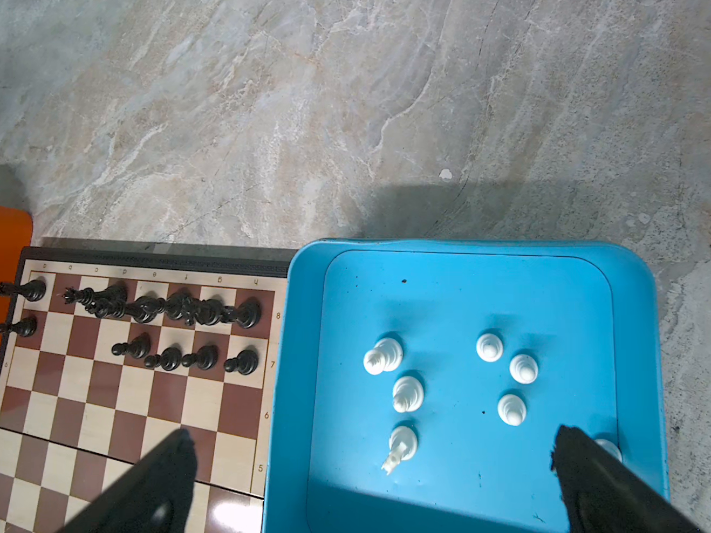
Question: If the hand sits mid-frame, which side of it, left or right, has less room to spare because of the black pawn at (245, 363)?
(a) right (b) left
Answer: (b) left

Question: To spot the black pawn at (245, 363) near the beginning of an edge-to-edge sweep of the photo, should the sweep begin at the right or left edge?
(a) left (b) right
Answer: (a) left

